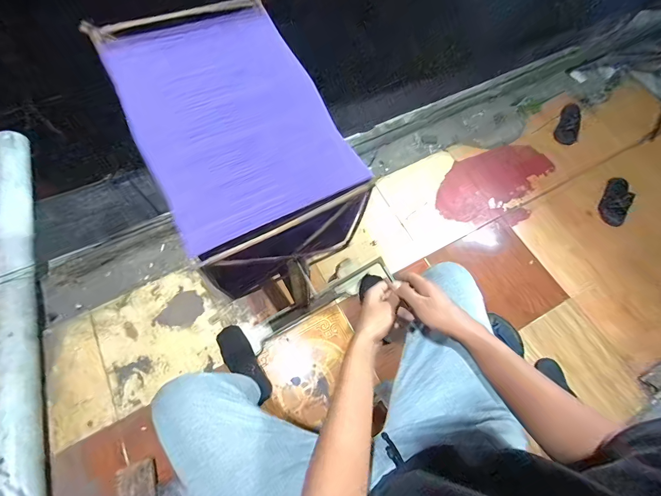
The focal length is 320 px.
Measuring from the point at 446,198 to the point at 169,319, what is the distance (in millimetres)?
1198

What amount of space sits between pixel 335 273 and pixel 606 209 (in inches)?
43.93

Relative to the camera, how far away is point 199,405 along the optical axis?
554 mm

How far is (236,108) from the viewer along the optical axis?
57.7cm

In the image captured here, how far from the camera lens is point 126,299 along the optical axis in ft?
3.783

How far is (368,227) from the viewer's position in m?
1.322

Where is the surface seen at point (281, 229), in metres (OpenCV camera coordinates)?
(-0.096, -0.037, 0.624)

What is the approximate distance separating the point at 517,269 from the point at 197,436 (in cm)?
119.6

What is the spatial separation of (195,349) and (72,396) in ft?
1.273

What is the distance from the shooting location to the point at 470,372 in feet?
1.817

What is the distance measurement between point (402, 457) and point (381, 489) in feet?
0.228

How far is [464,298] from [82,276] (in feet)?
4.369

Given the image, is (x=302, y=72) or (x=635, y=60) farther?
(x=635, y=60)

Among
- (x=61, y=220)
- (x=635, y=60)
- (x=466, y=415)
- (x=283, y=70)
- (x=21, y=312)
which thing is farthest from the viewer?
(x=635, y=60)

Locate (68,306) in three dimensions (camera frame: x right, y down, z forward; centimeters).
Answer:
(-95.2, 21.1, 115.0)

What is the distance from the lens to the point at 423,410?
1.774 feet

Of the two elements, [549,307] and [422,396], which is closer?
[422,396]

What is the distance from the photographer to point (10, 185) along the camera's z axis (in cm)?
118.5

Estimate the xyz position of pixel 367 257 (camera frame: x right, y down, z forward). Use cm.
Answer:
(14.5, 3.7, 123.3)

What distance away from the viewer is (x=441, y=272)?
700 mm

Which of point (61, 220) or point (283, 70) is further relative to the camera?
point (61, 220)

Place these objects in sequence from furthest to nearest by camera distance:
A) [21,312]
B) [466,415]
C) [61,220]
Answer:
[61,220] > [21,312] > [466,415]

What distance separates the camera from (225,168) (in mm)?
578
